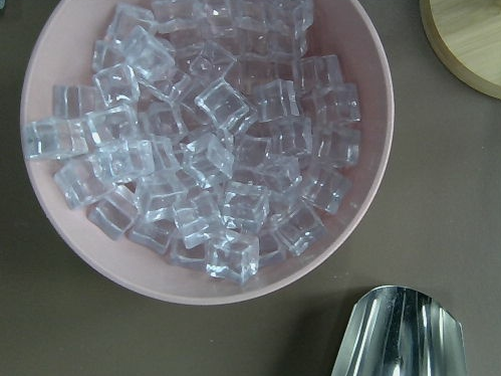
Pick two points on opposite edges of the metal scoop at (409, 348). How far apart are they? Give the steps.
Physical size ≈ 8.3 cm
Edges: (340, 348), (463, 348)
Size in the image = 463 − 340 = 123 px
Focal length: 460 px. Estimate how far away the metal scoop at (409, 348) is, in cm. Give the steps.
Distance = focal length × physical size ÷ size in the image = 460 × 8.3 ÷ 123 = 31.0 cm
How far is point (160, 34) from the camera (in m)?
0.293
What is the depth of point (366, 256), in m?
0.331
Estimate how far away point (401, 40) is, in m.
0.338
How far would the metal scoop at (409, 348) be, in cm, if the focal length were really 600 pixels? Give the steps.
Distance = focal length × physical size ÷ size in the image = 600 × 8.3 ÷ 123 = 40.5 cm
